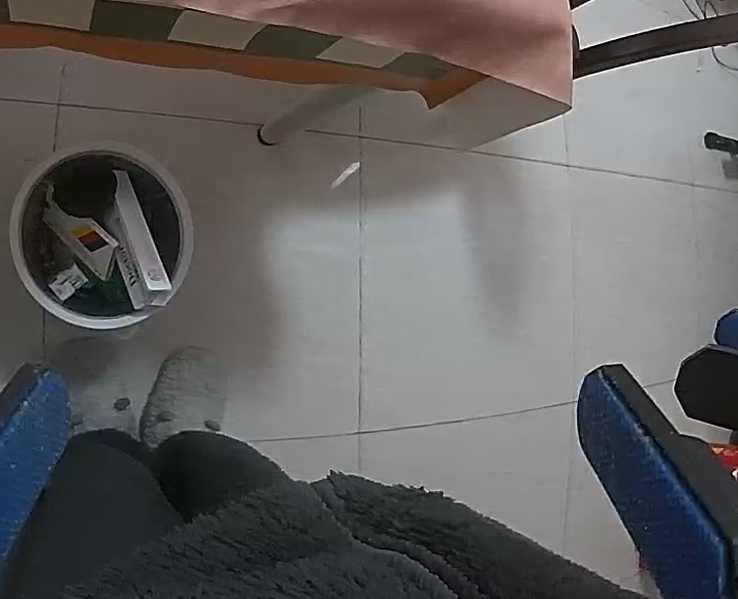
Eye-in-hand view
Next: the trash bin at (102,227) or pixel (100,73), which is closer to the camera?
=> the trash bin at (102,227)
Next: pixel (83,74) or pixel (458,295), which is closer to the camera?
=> pixel (83,74)
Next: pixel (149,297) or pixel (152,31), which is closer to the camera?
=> pixel (152,31)
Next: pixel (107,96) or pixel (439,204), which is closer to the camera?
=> pixel (107,96)
